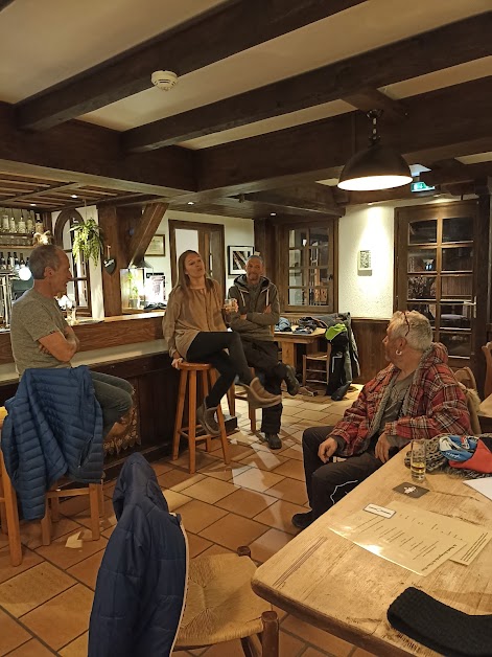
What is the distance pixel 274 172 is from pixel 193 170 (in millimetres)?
804

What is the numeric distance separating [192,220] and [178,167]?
2.68m

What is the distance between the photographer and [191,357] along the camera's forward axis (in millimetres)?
3531

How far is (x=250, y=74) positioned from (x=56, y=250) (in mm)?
1331

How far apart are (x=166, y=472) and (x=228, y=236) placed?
13.9ft

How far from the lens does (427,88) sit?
277cm

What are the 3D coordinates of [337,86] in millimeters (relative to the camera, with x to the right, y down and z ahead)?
(434, -1141, 2328)

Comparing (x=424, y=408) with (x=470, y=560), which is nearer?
(x=470, y=560)

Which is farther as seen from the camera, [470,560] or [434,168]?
[434,168]

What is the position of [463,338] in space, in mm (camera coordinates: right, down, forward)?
(2451, 112, 5566)

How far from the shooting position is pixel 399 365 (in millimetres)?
2309

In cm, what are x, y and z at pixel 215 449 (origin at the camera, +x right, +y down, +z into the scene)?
(-25, 98, 403)

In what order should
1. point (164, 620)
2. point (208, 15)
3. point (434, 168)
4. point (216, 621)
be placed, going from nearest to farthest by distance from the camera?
point (164, 620) < point (216, 621) < point (208, 15) < point (434, 168)

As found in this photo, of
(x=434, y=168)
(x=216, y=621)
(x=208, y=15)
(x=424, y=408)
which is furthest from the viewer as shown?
(x=434, y=168)

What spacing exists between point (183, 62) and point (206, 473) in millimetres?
2619

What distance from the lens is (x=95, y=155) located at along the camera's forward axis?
3.27 meters

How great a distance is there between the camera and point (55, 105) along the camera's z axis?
2557mm

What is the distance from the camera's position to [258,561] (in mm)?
2410

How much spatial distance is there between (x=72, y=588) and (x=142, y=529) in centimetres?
149

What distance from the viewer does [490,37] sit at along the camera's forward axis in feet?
6.29

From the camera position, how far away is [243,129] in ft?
11.2

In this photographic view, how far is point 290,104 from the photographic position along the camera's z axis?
2535 mm

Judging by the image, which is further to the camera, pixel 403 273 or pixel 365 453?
pixel 403 273
